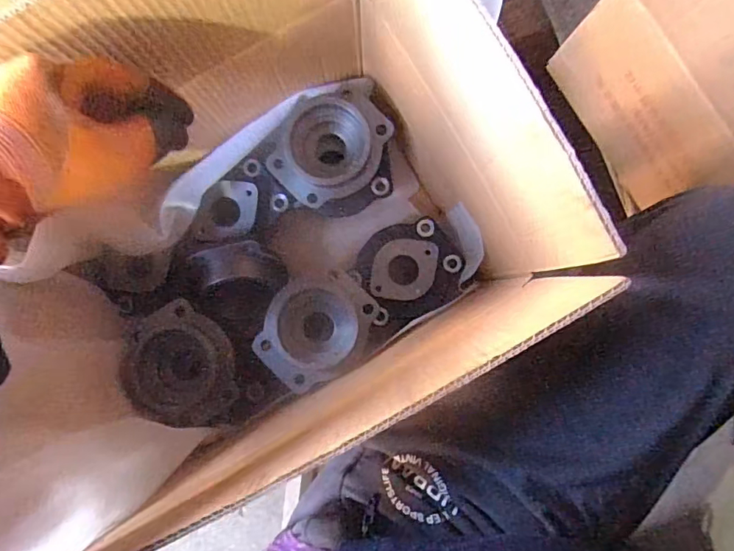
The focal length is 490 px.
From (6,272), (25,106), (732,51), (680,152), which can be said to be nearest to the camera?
(25,106)

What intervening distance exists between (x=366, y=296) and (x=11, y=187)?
13.09 inches

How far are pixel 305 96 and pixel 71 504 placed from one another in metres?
0.405

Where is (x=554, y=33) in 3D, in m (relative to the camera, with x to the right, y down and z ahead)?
(0.249, -0.321, 0.659)

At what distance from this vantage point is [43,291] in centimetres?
45.5

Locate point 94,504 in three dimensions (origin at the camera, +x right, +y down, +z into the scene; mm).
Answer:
(-195, 164, 352)

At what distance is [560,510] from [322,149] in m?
0.384

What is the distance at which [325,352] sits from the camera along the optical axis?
0.495 metres

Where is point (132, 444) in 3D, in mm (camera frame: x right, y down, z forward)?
(-192, 138, 402)

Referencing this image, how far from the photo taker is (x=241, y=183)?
52.8 cm

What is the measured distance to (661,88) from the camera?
19.69 inches

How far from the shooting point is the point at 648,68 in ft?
1.646

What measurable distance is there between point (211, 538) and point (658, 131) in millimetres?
758

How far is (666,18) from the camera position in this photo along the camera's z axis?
45.2cm

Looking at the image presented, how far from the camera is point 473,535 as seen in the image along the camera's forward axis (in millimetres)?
284

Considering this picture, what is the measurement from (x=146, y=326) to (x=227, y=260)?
105 millimetres

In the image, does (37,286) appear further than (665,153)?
No

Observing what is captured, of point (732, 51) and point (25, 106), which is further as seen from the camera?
point (732, 51)

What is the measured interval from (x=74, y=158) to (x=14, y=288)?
24.5 cm

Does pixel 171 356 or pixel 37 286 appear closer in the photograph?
pixel 37 286

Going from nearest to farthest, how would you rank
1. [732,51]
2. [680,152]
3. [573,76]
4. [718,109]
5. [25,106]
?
[25,106] < [732,51] < [718,109] < [680,152] < [573,76]

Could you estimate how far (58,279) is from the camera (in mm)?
471

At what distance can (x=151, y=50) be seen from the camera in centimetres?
33.2
